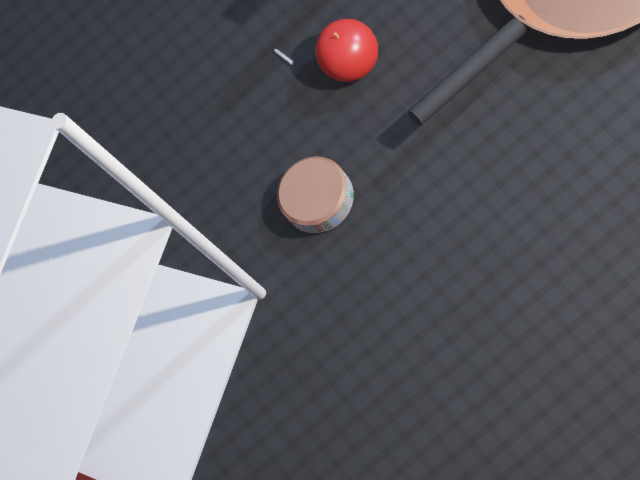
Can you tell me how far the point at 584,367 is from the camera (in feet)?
5.413

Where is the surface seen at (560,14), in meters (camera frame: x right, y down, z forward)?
(0.278, -0.260, 1.792)

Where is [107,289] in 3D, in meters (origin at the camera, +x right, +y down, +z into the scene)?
(-0.215, 0.050, 1.568)

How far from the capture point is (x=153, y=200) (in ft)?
4.965

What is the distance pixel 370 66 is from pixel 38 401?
56.6cm

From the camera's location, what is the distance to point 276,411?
1.744 metres

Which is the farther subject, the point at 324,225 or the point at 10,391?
the point at 324,225

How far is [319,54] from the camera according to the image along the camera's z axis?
181.5 centimetres

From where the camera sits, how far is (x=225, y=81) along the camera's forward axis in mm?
1910

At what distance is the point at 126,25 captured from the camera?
198.5 centimetres

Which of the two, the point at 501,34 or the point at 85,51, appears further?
the point at 85,51

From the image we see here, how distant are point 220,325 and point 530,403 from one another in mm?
375

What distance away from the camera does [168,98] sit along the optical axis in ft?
6.325

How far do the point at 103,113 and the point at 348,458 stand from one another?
56.1 cm

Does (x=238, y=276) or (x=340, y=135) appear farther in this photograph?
(x=340, y=135)

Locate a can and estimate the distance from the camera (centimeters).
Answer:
[315, 194], 177.9 centimeters

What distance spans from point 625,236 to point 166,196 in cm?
55.6

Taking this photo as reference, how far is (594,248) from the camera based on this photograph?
1.690 metres
